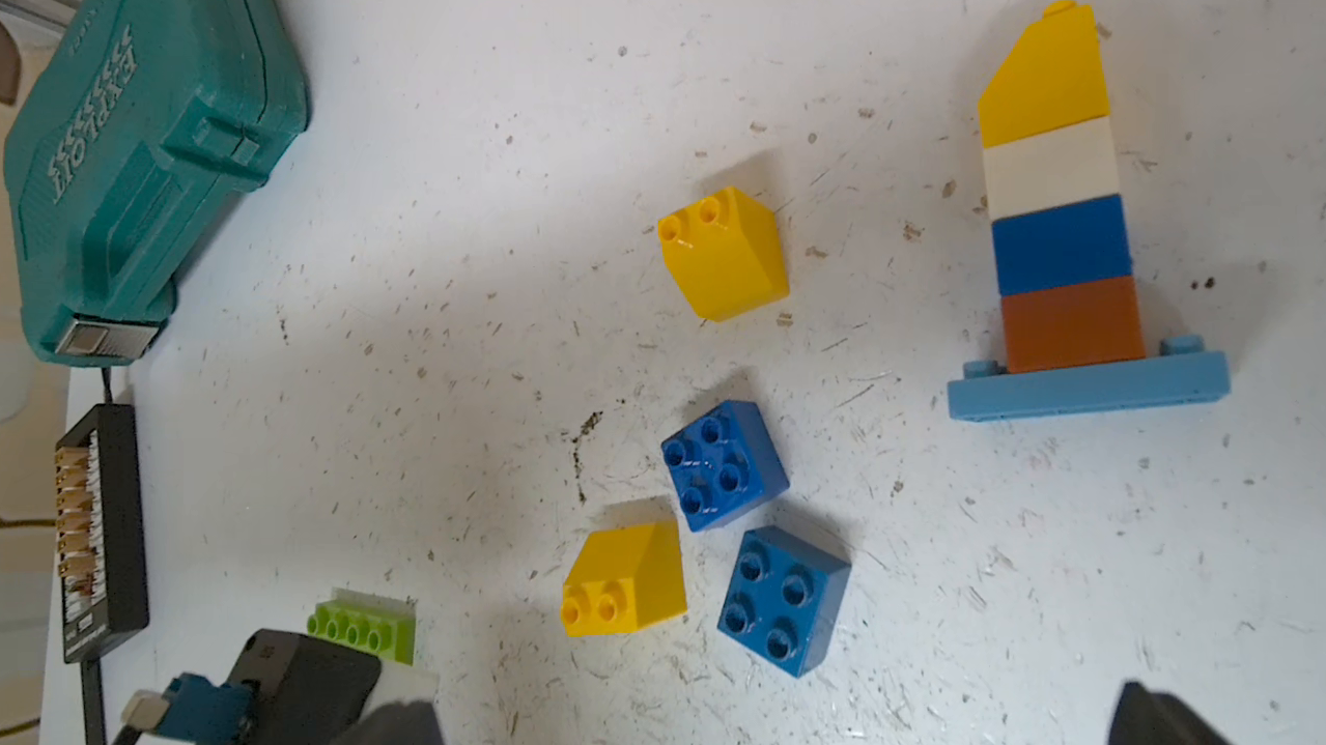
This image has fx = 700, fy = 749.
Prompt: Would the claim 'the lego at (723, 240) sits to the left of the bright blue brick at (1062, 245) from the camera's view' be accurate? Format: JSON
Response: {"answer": "yes"}

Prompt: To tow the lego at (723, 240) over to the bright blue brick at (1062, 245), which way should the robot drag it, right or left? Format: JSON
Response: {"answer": "right"}

